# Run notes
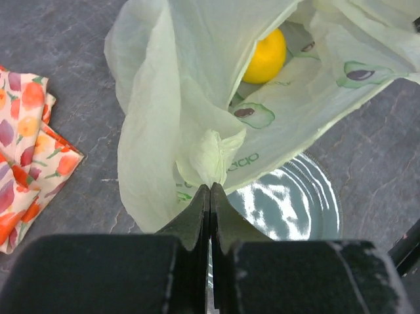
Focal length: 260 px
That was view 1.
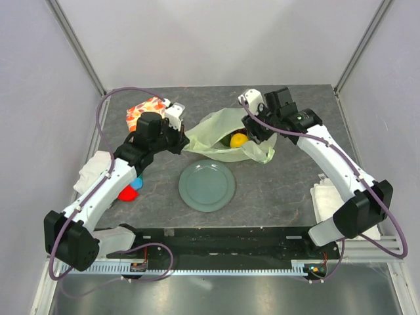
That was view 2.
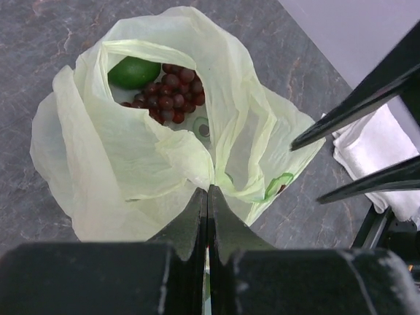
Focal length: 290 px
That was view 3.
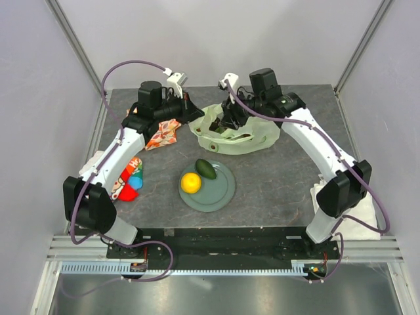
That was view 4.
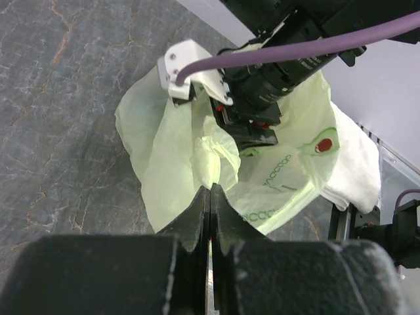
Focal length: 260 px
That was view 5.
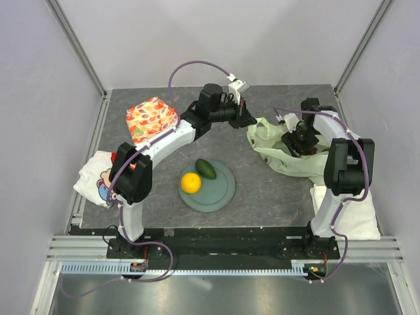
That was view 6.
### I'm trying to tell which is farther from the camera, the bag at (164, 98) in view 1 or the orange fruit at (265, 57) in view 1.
orange fruit

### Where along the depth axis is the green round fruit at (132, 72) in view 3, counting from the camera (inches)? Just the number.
15.6

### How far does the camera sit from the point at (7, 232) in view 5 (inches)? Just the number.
10.8

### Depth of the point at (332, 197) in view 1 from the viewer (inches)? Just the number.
14.4

